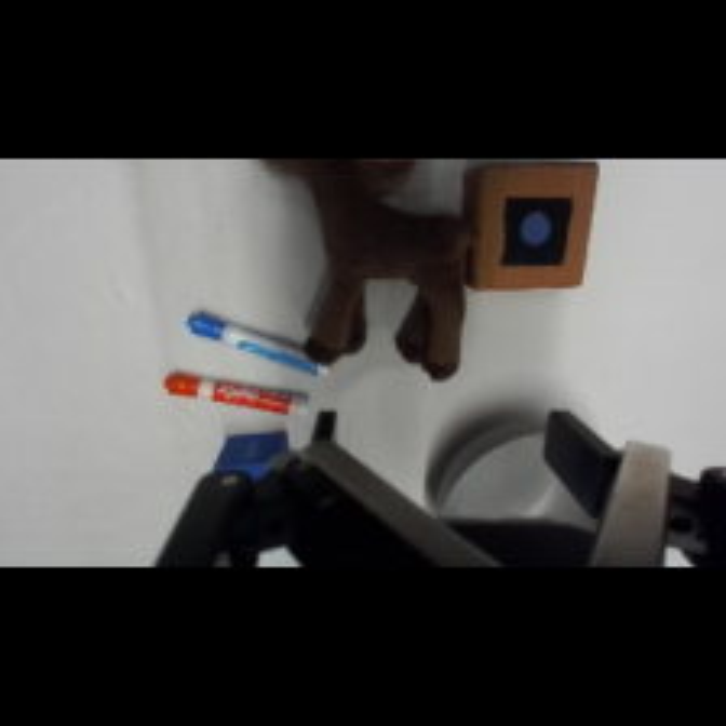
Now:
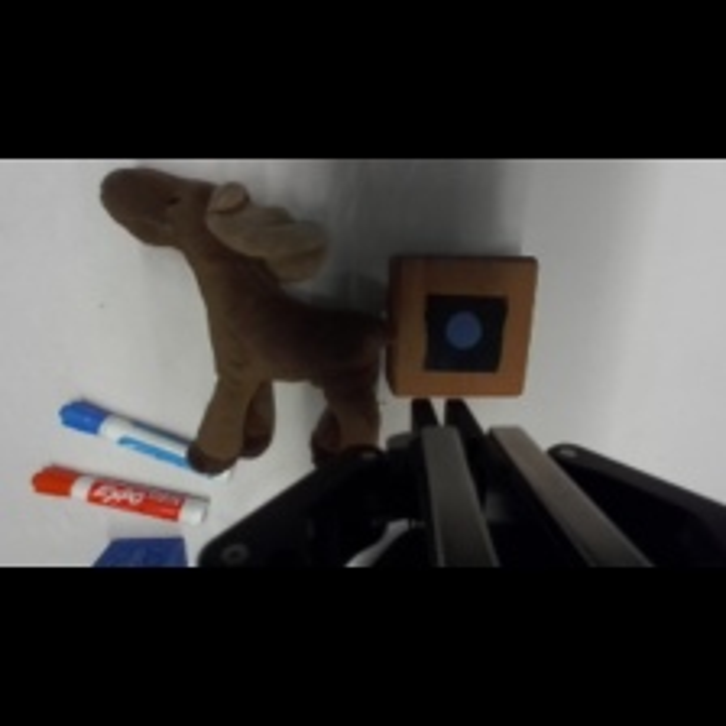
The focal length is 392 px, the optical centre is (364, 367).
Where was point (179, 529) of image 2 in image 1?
[285, 423]
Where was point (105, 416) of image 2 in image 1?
[225, 324]
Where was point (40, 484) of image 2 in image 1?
[172, 386]
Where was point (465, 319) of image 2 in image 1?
[537, 218]
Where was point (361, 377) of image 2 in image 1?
[453, 271]
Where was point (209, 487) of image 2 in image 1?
[309, 384]
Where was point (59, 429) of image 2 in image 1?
[188, 337]
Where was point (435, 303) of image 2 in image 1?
[513, 205]
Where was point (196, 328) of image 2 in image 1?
[299, 243]
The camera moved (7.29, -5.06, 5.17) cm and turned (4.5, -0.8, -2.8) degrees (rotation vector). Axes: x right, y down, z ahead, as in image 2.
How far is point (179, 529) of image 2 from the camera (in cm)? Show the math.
In image 1: (285, 423)
Lens distortion: small
Corrected for the turn = (285, 423) rotated by (-4.5, 0.8, 2.8) degrees = (286, 451)
Shift in x = 286 - 179 = 107 px
Pixels from centre = 286 - 364 = -78 px
Depth = (focal length · move right - pixels from centre · move ahead) / shift = (392 · 7.29 - (-78) · 5.17) / 107 = (2857.68 - (-403.26)) / 107 = 3260.94 / 107 = 30.5 cm
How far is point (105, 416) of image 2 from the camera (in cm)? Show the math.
In image 1: (225, 324)
Lens distortion: small
Corrected for the turn = (225, 324) rotated by (-4.5, 0.8, 2.8) degrees = (233, 349)
Shift in x = 233 - 105 = 128 px
Pixels from centre = 233 - 364 = -131 px
Depth = (focal length · move right - pixels from centre · move ahead) / shift = (392 · 7.29 - (-131) · 5.17) / 128 = (2857.68 - (-677.27)) / 128 = 3534.95 / 128 = 27.6 cm
